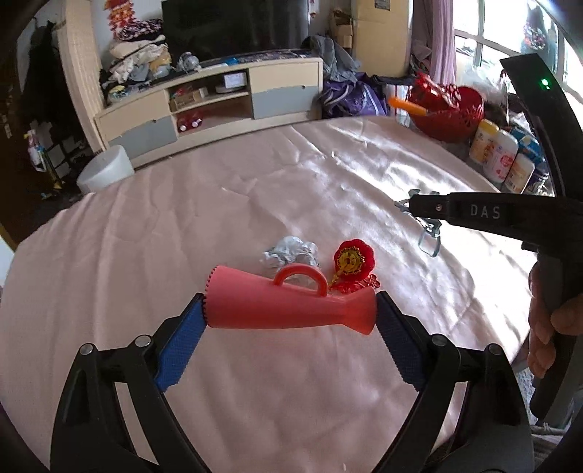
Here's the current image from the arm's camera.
Question: Compute the depth of the point at (221,396) in camera coordinates. (Unit: millimetres) Return JSON.
Answer: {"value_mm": 129}

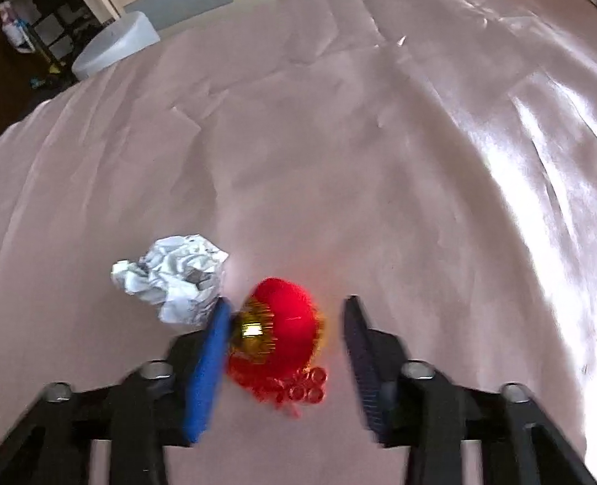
Question: Compute the depth of the point at (19,187) in camera coordinates. (Unit: millimetres) Return JSON.
Answer: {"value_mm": 269}

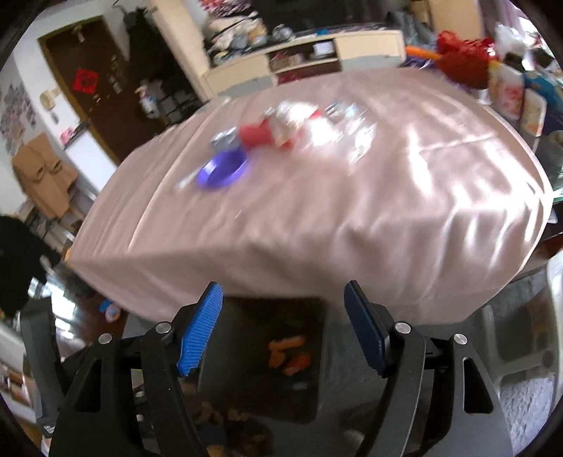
Question: Compute the depth of the point at (251,230) in camera coordinates. (Unit: millimetres) Return JSON.
Answer: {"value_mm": 208}

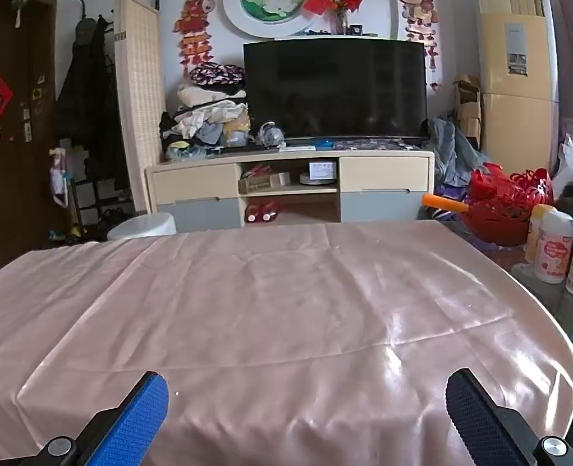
Question: Compute the depth of the point at (43,218) in camera coordinates. (Unit: millimetres) Return JSON.
Answer: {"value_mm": 2169}

